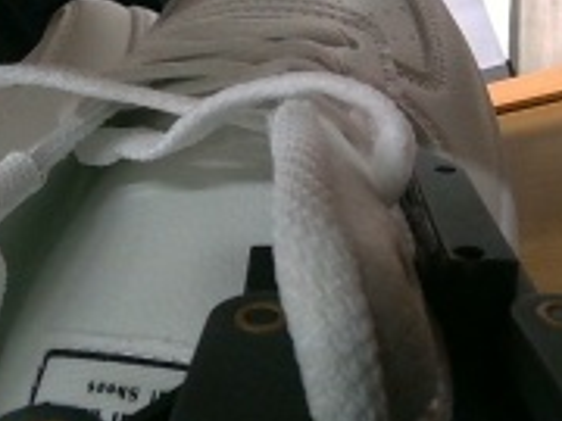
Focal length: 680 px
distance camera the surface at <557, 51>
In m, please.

1.781 meters

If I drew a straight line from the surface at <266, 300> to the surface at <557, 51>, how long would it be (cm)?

191.3 centimeters

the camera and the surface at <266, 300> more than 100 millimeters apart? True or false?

False

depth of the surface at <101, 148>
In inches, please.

6.1 inches

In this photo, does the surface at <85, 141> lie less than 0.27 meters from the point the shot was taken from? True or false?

True

